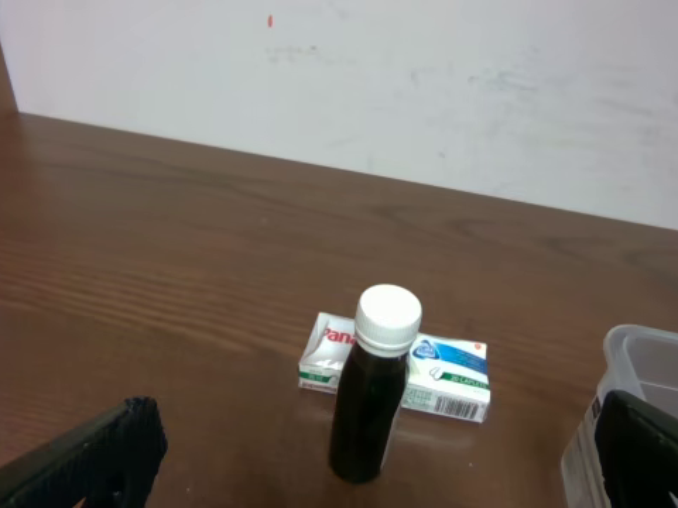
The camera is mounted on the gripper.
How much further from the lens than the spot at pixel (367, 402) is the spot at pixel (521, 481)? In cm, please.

4.1 centimetres

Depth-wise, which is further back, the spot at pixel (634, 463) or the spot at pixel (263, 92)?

The spot at pixel (263, 92)

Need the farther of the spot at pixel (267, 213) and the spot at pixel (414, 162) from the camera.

The spot at pixel (414, 162)

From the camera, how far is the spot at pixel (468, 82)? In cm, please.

53.7 centimetres

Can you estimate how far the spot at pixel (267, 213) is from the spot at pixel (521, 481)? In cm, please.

35.1 centimetres

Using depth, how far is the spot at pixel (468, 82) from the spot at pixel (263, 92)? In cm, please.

25.7 centimetres

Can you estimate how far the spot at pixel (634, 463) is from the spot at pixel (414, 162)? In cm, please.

54.8 centimetres

